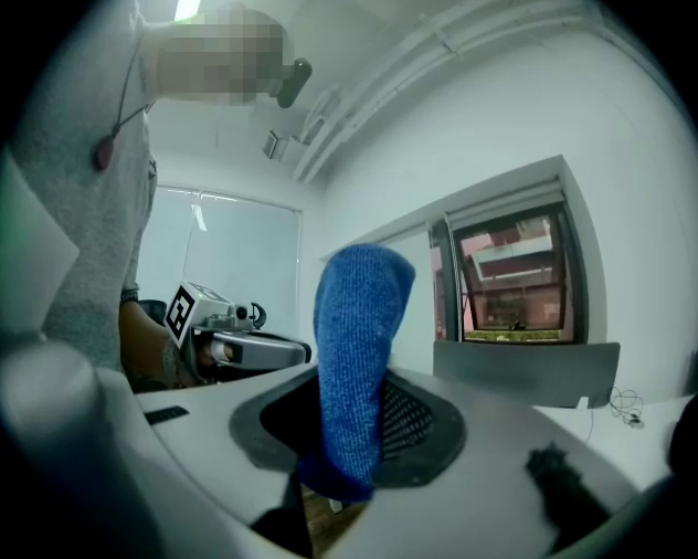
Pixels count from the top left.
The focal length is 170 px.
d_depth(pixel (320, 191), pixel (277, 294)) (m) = 0.4
